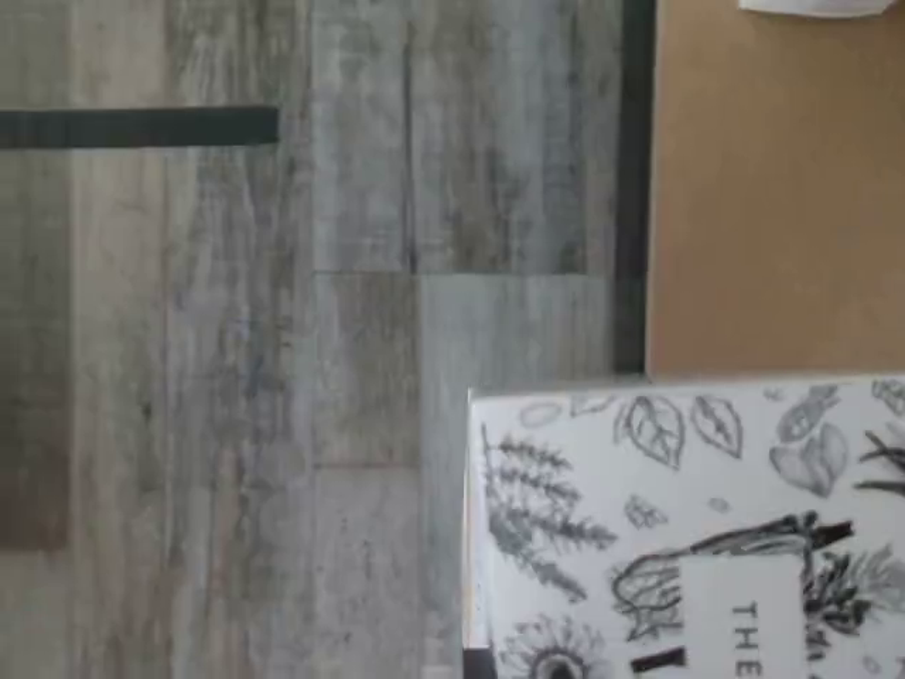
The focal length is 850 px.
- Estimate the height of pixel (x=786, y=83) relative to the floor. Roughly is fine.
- Its height is 8 cm.
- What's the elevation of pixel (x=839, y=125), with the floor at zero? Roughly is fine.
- Its height is 8 cm.
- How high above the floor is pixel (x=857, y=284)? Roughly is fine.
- Its height is 8 cm.
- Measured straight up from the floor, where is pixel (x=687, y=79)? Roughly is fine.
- Its height is 8 cm.
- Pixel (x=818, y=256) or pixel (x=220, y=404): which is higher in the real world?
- It's pixel (x=818, y=256).
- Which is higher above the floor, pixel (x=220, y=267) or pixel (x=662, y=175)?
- Pixel (x=662, y=175) is higher.
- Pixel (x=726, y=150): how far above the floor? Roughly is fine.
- Its height is 8 cm.
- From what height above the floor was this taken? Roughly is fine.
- It's 42 cm up.
